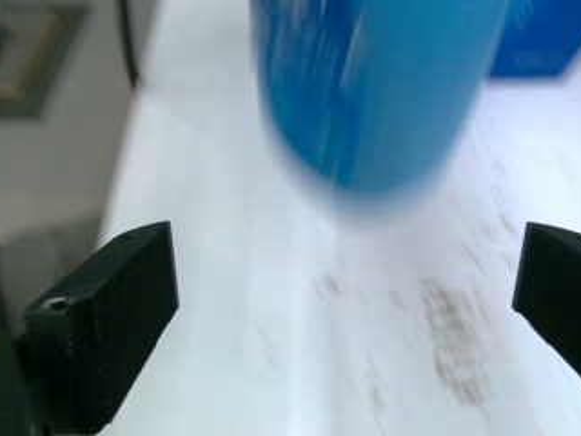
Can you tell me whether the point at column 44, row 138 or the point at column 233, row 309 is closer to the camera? point at column 233, row 309
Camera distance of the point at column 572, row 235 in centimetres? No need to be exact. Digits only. 8
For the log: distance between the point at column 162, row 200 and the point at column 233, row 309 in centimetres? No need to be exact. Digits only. 10
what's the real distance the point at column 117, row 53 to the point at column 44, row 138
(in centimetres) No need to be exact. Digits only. 40
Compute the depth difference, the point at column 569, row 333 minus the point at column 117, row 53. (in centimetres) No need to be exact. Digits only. -131
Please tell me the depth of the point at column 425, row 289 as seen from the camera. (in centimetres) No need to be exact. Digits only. 26
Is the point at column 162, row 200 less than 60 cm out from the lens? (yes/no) yes
